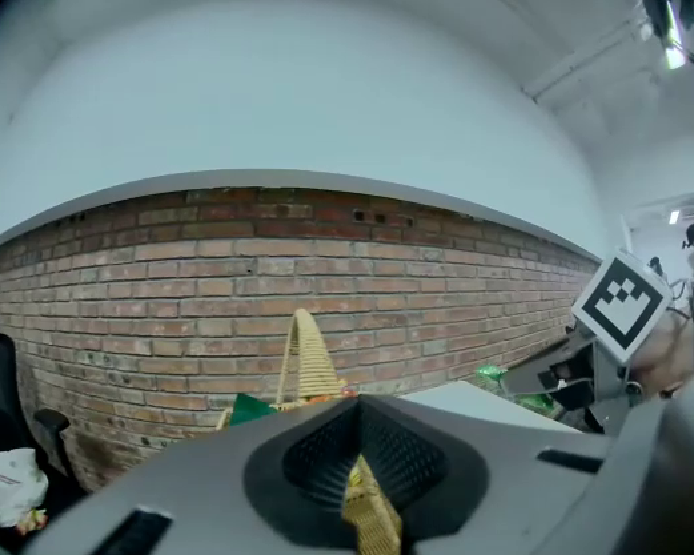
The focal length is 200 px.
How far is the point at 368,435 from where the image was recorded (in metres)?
0.087

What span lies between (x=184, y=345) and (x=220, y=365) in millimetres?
128

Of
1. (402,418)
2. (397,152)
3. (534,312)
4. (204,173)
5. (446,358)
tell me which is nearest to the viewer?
(402,418)

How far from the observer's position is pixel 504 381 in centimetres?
16.2

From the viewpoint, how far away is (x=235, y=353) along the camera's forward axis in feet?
1.734

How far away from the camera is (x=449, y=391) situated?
0.616 metres

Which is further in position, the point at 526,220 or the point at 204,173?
the point at 526,220

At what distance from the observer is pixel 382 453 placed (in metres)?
0.075

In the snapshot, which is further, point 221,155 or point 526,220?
point 526,220

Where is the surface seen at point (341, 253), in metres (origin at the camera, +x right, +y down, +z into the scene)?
(-0.017, -0.077, 0.640)

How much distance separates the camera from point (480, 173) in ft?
2.147

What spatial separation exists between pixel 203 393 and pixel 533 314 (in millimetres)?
1558

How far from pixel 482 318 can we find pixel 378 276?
1.729ft

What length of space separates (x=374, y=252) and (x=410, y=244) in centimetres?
14.6

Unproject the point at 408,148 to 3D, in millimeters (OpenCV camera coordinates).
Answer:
(190, -416, 576)

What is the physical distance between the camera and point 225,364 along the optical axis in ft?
1.699

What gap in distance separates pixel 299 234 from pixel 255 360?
401mm

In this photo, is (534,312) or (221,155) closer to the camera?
(221,155)

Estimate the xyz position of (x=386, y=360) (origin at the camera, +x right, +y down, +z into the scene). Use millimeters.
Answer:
(134, 279, 636)

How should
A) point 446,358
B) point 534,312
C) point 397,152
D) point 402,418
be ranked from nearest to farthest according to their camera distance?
point 402,418, point 397,152, point 446,358, point 534,312

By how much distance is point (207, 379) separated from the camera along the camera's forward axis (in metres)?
0.496

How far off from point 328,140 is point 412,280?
1.695 ft

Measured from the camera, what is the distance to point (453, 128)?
0.648 meters
